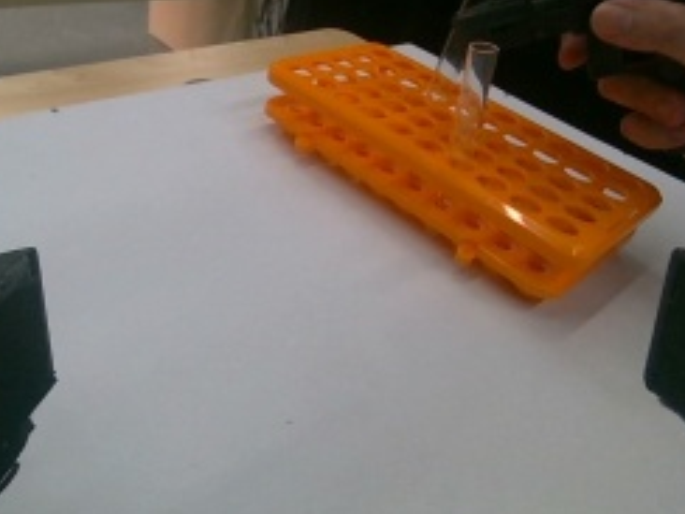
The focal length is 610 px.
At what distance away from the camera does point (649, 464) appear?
0.285m

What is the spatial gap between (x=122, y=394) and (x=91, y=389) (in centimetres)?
1.3

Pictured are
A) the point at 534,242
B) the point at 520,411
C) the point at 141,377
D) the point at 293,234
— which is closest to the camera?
the point at 141,377

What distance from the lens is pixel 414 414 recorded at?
0.275 metres

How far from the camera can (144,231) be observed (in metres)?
0.326

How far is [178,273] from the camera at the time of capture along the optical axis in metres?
0.307

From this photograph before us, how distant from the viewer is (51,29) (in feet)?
6.954

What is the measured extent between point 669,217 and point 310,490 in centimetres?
37.0

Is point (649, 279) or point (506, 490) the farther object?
point (649, 279)

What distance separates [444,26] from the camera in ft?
4.497

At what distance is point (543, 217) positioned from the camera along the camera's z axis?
13.23 inches

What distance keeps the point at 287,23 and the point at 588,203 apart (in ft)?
4.386

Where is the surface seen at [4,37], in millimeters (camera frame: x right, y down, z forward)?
(-1163, -754, 1984)

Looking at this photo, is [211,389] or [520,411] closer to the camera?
[211,389]

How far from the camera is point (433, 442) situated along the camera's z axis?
26.5 centimetres

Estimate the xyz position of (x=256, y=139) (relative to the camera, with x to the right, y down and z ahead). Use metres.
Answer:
(-0.062, -0.084, 0.431)

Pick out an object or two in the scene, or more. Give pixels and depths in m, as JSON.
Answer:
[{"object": "orange rack", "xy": [475, 167], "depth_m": 0.364}]

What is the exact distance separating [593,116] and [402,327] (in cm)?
98.1
